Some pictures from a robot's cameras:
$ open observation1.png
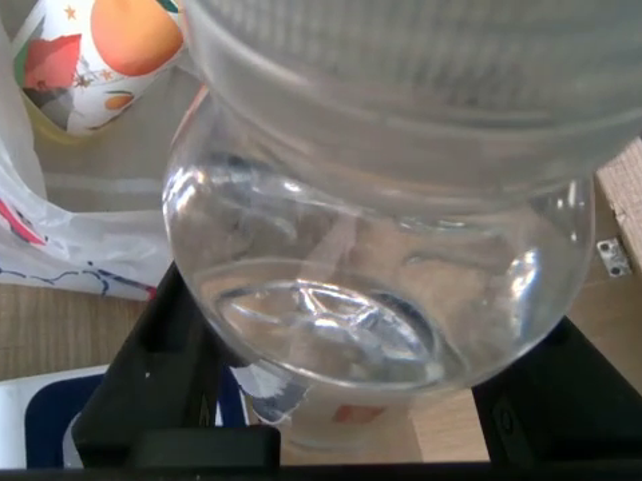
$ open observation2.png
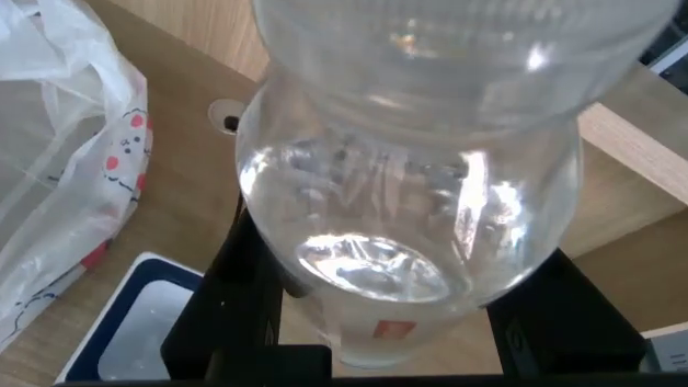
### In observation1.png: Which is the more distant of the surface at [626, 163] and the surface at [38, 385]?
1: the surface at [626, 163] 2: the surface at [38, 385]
1

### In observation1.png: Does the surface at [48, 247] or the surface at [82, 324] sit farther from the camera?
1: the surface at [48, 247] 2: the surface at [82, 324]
2

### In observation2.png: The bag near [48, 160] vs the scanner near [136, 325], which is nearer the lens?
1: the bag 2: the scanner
2

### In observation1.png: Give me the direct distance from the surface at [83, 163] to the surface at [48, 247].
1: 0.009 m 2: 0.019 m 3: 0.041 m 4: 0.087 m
4

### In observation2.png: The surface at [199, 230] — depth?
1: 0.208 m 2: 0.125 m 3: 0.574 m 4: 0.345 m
4

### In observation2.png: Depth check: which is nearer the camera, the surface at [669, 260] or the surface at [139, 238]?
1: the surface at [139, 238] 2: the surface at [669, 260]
1

